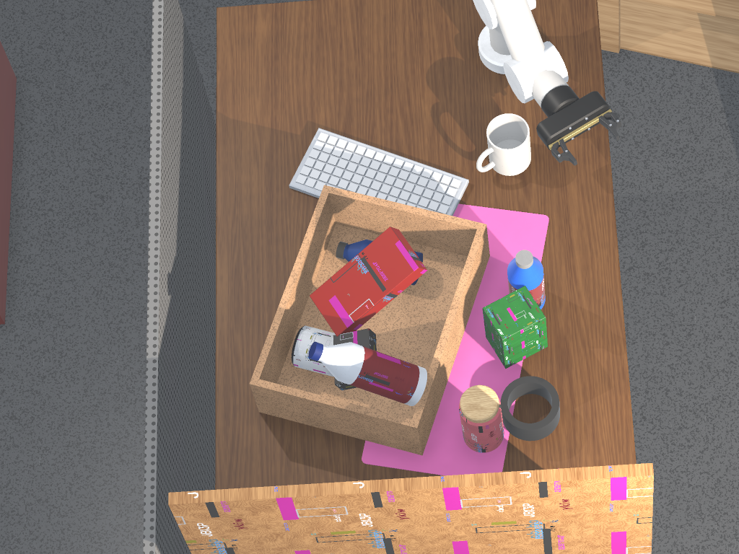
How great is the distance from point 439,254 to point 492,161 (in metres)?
0.20

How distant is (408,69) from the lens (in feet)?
14.49

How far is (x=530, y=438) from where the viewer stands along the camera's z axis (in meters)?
4.05

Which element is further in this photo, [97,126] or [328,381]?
[97,126]

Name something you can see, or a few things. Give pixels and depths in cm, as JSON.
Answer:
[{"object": "box", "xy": [515, 327], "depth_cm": 402.2}]

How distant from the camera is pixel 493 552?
3.86 m

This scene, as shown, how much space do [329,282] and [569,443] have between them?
49.5 centimetres

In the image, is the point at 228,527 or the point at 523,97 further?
the point at 523,97

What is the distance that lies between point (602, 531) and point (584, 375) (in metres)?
0.39

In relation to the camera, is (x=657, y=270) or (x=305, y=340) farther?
(x=657, y=270)

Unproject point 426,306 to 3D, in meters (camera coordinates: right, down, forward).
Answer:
(0.100, 0.053, 4.185)

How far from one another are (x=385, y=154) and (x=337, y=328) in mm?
416

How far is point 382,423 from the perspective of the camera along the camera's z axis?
3.98 meters

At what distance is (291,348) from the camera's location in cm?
417.4

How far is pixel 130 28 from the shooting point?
5636mm

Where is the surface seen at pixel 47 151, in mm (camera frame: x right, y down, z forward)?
(-749, -293, 5504)

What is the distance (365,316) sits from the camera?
4.06 metres

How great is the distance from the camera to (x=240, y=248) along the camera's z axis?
4279 millimetres
